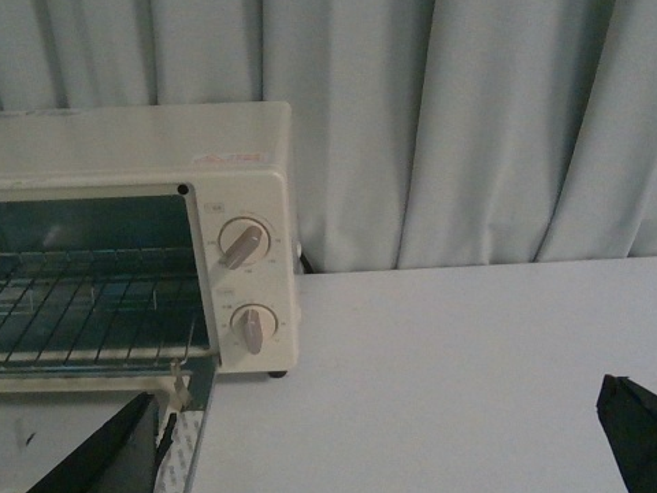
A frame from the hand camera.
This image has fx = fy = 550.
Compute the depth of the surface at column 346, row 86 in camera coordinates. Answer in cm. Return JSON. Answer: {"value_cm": 53.2}
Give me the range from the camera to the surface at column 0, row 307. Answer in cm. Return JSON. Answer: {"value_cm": 50.2}
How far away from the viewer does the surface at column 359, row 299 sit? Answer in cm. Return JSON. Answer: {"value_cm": 60.2}
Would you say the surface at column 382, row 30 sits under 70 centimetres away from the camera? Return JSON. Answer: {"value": true}
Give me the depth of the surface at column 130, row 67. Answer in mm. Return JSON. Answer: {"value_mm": 520}
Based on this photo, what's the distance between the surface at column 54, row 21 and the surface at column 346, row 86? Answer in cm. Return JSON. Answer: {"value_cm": 27.5}
